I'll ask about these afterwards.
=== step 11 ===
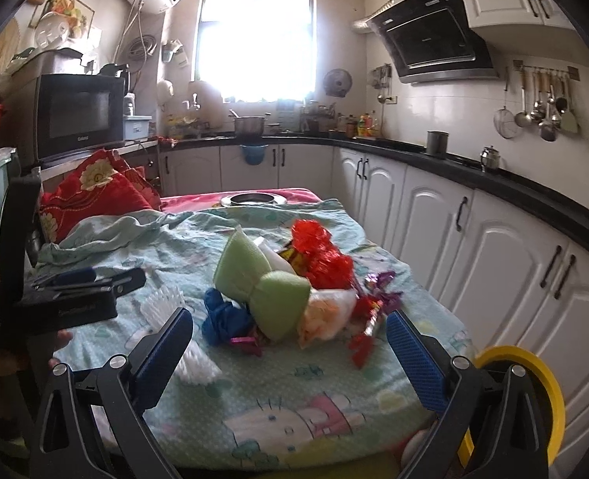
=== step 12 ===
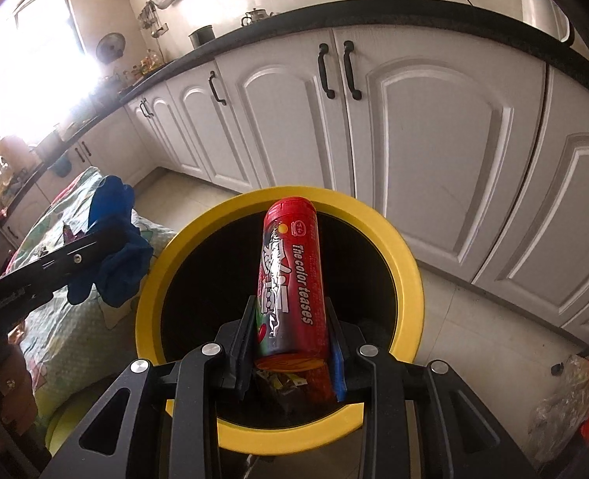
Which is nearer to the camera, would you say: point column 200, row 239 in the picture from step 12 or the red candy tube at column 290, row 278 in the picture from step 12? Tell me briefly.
Going with the red candy tube at column 290, row 278 in the picture from step 12.
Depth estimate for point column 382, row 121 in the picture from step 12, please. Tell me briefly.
Estimated at 418 mm.
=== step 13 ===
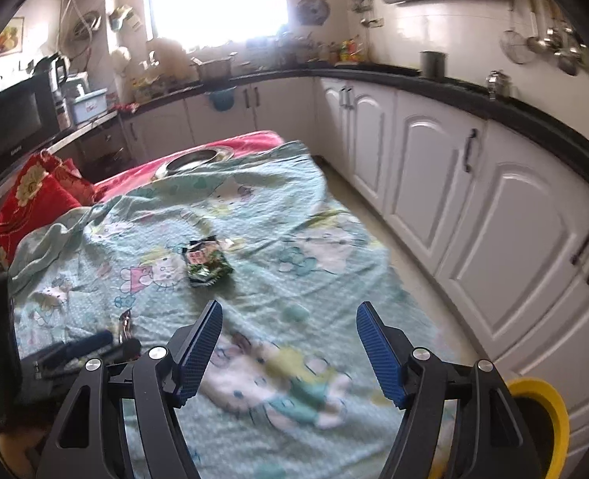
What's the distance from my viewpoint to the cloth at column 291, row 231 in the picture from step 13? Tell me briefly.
That's 303 mm.
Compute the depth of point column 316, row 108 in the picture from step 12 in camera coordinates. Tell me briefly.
Maybe 493 mm.
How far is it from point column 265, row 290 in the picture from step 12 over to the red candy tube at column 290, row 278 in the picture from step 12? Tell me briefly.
About 12 mm, straight-line.
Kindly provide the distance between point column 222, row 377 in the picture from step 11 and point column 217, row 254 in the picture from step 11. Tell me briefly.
approx 247 mm
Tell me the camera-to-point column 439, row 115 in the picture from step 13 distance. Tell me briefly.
Its depth is about 544 mm.
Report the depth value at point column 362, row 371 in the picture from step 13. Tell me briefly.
I'd estimate 172 mm.
